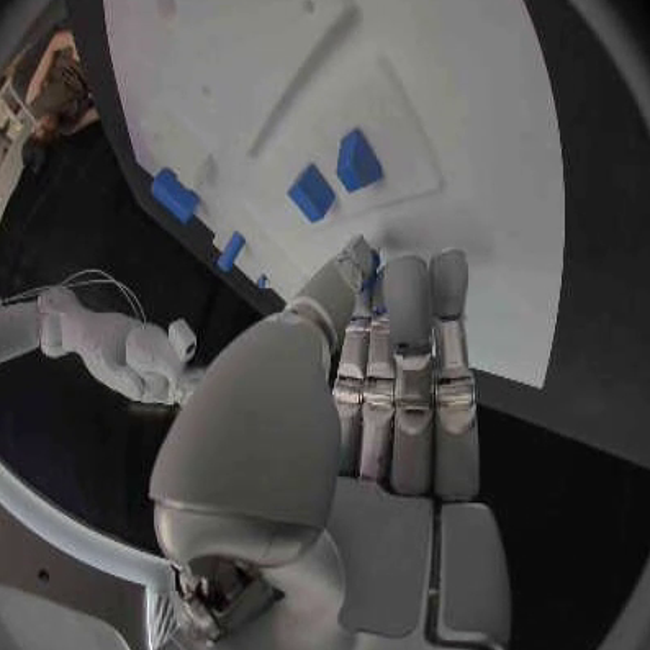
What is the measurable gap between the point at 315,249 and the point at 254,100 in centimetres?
11.7

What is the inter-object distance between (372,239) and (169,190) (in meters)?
0.241

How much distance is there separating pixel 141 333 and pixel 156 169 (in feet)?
0.695

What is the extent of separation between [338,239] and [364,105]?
3.86 inches

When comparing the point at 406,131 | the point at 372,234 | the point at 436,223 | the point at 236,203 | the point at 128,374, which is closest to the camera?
the point at 406,131

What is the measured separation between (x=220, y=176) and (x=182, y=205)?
0.088 metres

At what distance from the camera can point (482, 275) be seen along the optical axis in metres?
0.111

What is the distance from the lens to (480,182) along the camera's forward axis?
0.246 ft

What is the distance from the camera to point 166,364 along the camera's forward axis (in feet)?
0.998

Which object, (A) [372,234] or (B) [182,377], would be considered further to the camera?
(B) [182,377]

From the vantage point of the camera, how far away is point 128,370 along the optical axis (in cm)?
27.5

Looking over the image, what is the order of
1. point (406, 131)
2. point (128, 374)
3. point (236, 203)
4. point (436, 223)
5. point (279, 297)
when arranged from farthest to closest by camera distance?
point (279, 297) > point (128, 374) > point (236, 203) > point (436, 223) > point (406, 131)

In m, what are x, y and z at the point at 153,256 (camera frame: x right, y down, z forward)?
(-0.618, -0.213, 0.650)

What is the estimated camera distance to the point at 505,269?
0.316 feet

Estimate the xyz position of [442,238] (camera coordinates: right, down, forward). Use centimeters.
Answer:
(6.5, -3.9, 11.0)

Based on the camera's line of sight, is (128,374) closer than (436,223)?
No

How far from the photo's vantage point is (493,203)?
77mm

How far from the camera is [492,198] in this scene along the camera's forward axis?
0.076 metres

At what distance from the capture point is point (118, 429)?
849 millimetres

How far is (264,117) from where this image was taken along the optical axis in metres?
0.098

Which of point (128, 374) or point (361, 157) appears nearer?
point (361, 157)

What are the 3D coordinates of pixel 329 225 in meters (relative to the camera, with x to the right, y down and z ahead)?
(0.004, -0.058, 0.156)

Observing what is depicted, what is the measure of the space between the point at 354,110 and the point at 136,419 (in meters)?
1.415
